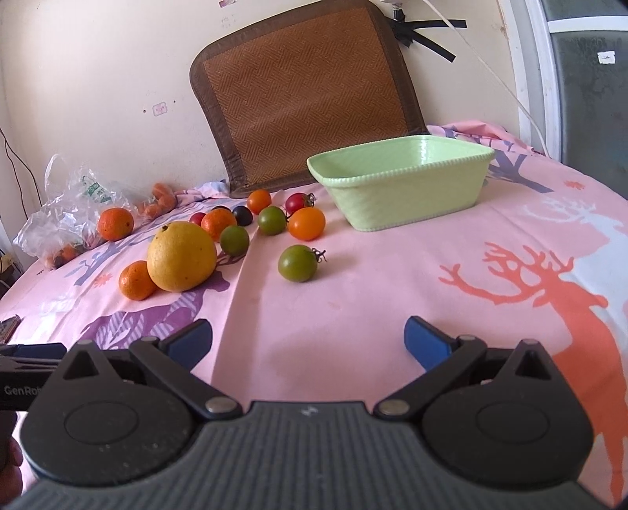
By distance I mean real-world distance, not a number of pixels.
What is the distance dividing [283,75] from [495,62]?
1.443ft

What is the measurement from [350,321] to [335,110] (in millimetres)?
429

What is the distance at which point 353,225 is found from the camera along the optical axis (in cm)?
25.9

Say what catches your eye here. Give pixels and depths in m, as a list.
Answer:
- green tomato (298, 263): 0.202 m
- grapefruit (182, 256): 0.217 m
- basket (400, 192): 0.222 m
- orange tomato (306, 223): 0.256 m

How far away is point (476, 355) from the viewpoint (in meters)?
0.074

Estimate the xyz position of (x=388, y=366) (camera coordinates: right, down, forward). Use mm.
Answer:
(40, 56, 132)

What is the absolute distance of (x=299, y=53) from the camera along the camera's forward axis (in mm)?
436

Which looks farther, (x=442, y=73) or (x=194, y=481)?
(x=442, y=73)

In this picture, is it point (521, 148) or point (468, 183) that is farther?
point (521, 148)

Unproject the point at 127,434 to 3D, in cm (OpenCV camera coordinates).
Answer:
(-3.5, 3.5, 4.1)

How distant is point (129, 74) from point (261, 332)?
2.057 feet

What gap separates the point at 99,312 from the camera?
0.236m

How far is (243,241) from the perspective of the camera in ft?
0.873

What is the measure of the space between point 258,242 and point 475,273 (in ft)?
0.620

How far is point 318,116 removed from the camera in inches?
19.19

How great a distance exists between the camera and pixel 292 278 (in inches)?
8.11

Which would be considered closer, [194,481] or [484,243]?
[194,481]

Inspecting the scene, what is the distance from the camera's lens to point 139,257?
34.3cm
